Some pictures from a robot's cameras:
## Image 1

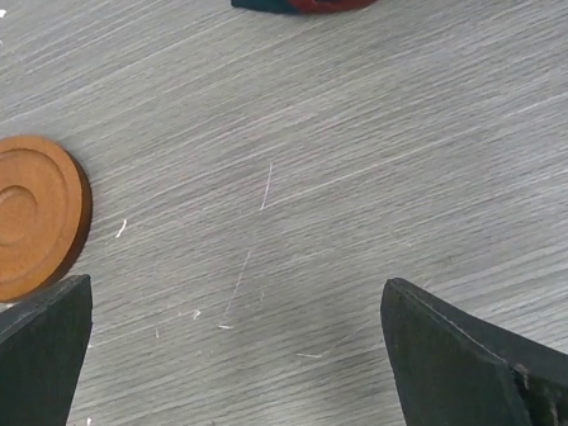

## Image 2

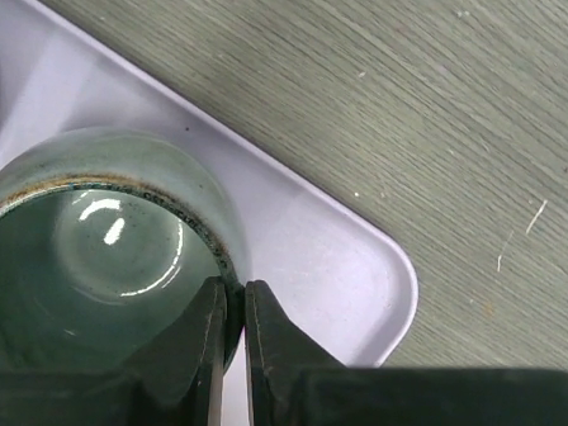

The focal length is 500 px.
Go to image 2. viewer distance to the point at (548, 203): 0.239 m
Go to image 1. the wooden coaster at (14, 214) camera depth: 0.307 m
